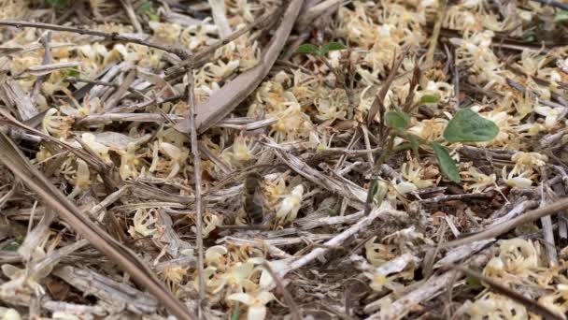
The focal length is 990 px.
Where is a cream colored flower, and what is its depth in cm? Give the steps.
Position in the image: (291, 205)
Edges: (282, 220), (301, 184)
Size in the image = √((301 − 282)² + (220 − 184)²) = 41 px
Physical size ≈ 1.0 cm
Depth = focal length × physical size / size in the image = 990 × 1.0 / 41 = 24.1 cm
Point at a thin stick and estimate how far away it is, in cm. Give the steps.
Position in the image: (197, 189)
Edges: (191, 69), (199, 316)
Size in the image = √((199 − 191)² + (316 − 69)²) = 247 px
Physical size ≈ 6.6 cm
Depth = focal length × physical size / size in the image = 990 × 6.6 / 247 = 26.5 cm
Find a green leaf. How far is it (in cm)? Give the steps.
Position in the image: (470, 127)
Edges: (446, 127), (498, 128)
Size in the image = √((498 − 446)² + (128 − 127)²) = 52 px
Physical size ≈ 1.3 cm
Depth = focal length × physical size / size in the image = 990 × 1.3 / 52 = 24.8 cm
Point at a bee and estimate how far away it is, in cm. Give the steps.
Position in the image: (254, 198)
Edges: (252, 173), (255, 224)
Size in the image = √((255 − 252)² + (224 − 173)²) = 51 px
Physical size ≈ 1.3 cm
Depth = focal length × physical size / size in the image = 990 × 1.3 / 51 = 25.2 cm
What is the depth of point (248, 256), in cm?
24.7
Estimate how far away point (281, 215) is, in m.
0.257
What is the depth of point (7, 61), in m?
0.288
